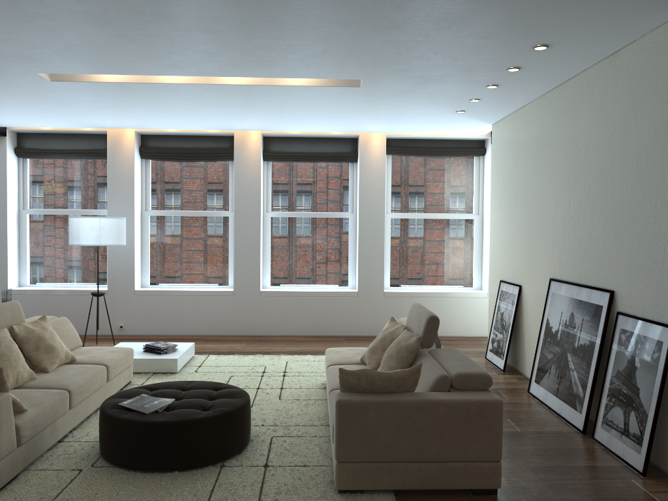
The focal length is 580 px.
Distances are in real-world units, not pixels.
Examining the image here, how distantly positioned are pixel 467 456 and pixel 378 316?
17.2 ft

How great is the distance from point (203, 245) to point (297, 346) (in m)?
2.25

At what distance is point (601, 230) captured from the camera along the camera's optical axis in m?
4.72

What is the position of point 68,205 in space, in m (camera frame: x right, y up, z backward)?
(-4.04, 0.68, -8.81)

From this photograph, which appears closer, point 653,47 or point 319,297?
point 653,47

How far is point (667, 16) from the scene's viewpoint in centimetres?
377

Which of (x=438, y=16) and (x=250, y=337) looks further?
(x=250, y=337)

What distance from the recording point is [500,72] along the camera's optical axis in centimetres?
513

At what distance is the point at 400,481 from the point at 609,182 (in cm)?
287

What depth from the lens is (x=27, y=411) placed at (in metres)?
3.80

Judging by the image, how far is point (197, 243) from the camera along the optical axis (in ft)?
29.0

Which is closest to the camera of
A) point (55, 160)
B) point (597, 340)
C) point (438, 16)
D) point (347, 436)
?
point (347, 436)

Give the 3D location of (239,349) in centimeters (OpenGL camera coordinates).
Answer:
(-124, -131, -760)

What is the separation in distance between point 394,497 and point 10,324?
3.45m

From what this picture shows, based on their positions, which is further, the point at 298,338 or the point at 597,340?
the point at 298,338

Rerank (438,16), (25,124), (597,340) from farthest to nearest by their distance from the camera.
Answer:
(25,124)
(597,340)
(438,16)

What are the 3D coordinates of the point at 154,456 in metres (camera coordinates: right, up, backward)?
(-1.14, -1.31, -3.68)

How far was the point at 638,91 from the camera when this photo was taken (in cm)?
419

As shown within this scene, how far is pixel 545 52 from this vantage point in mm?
4545

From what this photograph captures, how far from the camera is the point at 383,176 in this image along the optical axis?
8587mm

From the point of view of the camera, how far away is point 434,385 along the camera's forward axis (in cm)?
362

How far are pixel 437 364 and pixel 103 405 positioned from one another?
2316 mm

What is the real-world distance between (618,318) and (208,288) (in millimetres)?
6071
